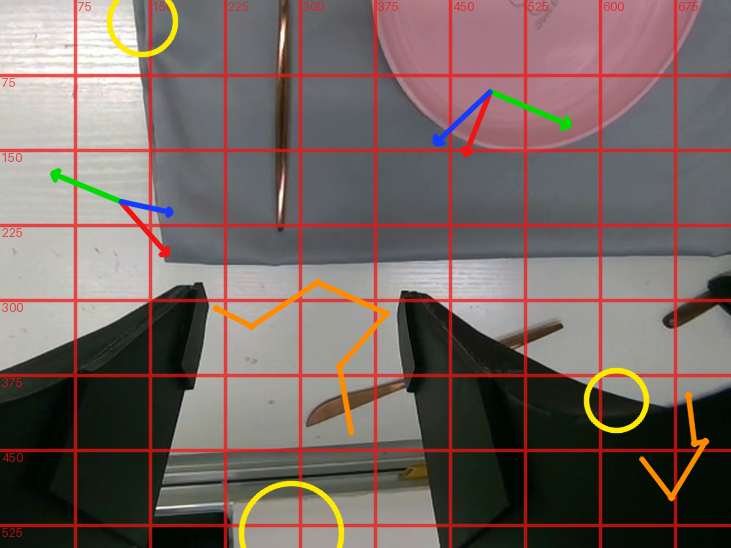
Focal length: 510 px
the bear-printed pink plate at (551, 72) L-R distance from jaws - right: 15.1 cm
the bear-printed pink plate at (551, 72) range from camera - 31.8 cm
